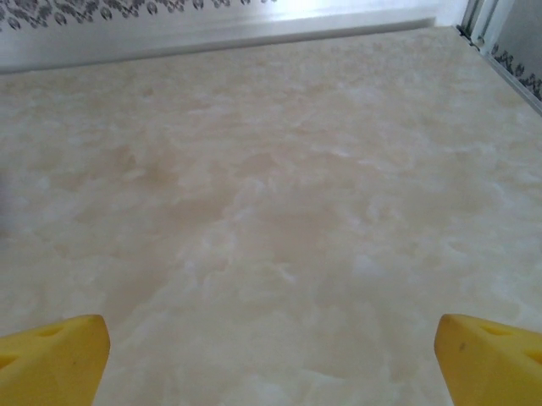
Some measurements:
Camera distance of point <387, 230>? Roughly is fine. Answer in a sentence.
The distance from the camera to point <387, 230> is 0.23 m.
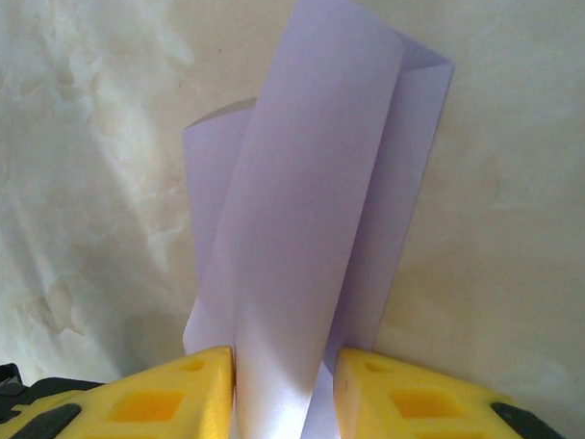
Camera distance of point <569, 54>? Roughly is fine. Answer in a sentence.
The distance from the camera to point <569, 54> is 0.06 m.
